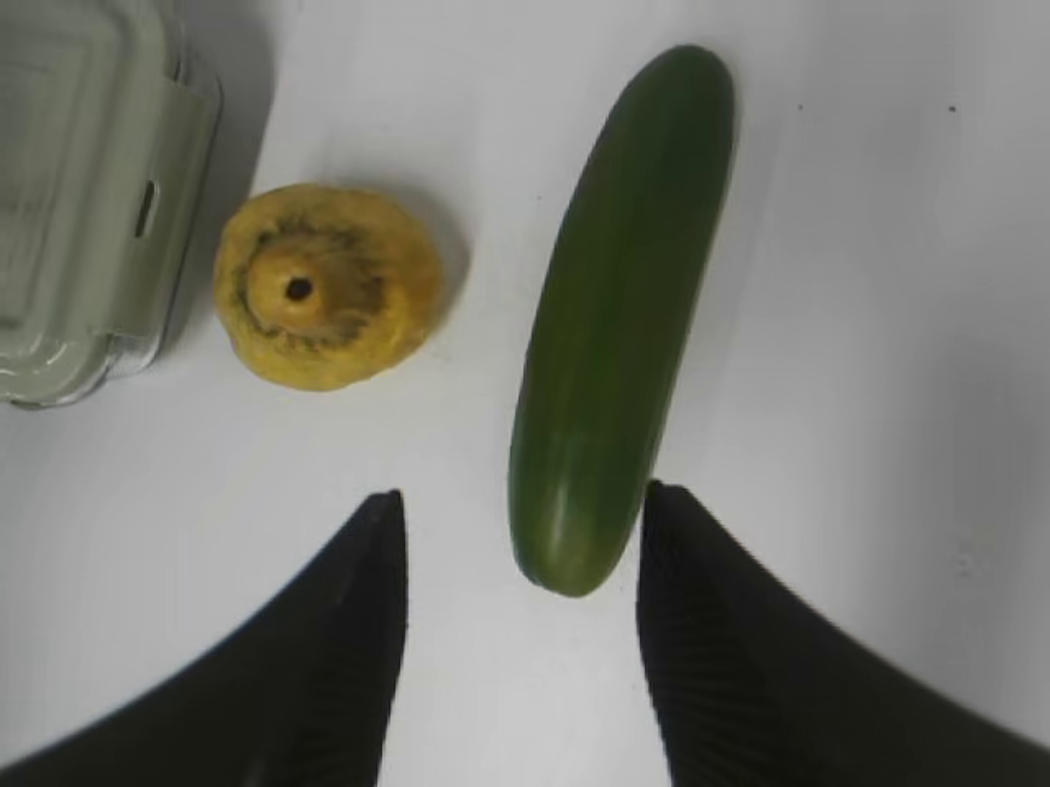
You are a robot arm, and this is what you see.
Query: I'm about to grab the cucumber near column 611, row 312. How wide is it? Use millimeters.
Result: 48mm.
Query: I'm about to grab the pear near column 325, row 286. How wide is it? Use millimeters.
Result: 73mm.
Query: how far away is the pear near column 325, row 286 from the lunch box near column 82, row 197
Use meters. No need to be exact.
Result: 0.10m.
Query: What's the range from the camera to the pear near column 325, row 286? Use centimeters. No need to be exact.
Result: 22cm.
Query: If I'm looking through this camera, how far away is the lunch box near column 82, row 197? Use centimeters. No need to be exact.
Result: 26cm.
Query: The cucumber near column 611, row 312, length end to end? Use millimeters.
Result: 179mm.
